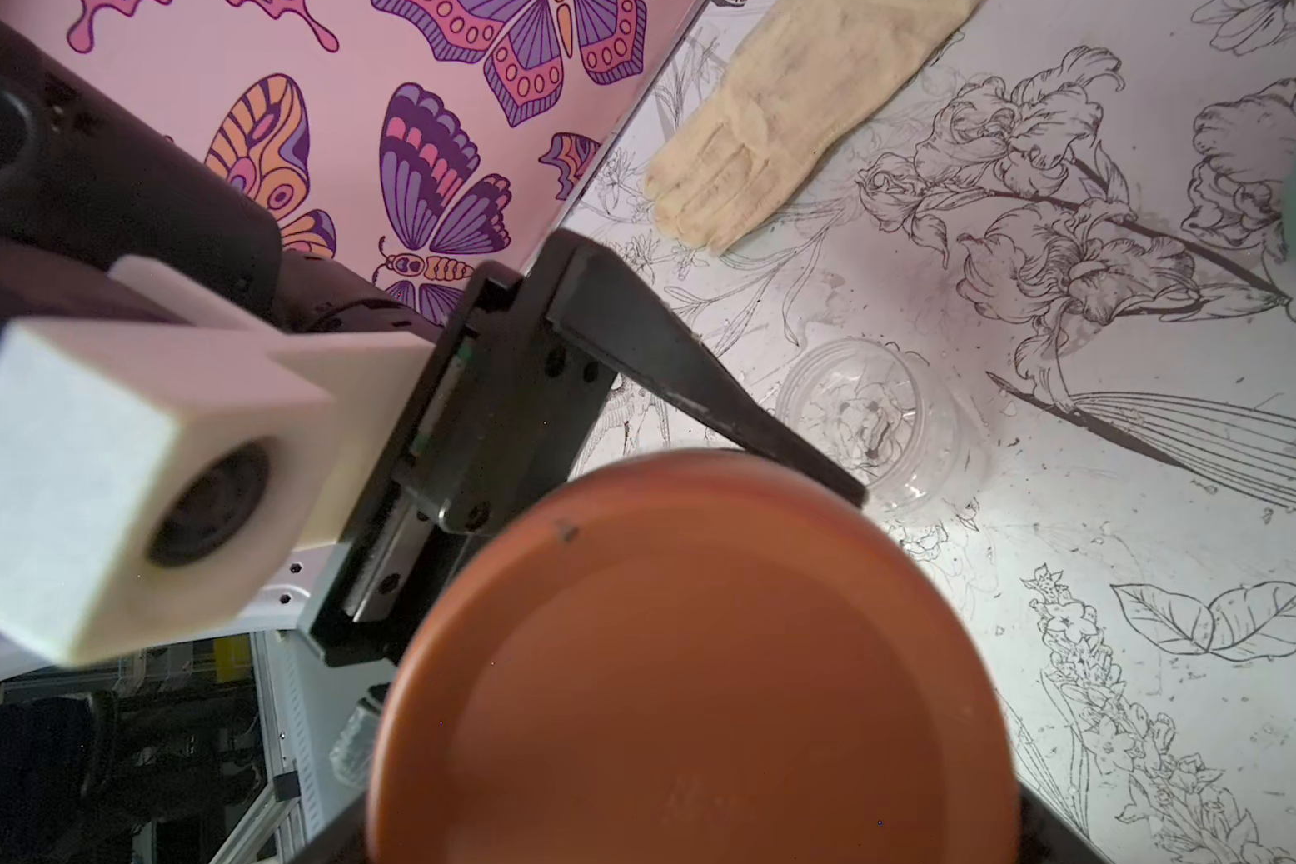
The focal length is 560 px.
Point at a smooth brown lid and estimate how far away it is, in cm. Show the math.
Pixel: (779, 826)
Opposite edges: (387, 709), (998, 709)
Size in pixels = 998 - 387 = 611 px
Physical size: about 7.2 cm
Distance = focal length * physical size / size in pixels = 560 * 7.2 / 611 = 6.6 cm
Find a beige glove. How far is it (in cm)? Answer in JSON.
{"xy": [856, 24], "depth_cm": 39.2}
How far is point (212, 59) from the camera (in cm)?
41.6
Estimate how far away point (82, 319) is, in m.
0.065
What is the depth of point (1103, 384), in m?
0.287
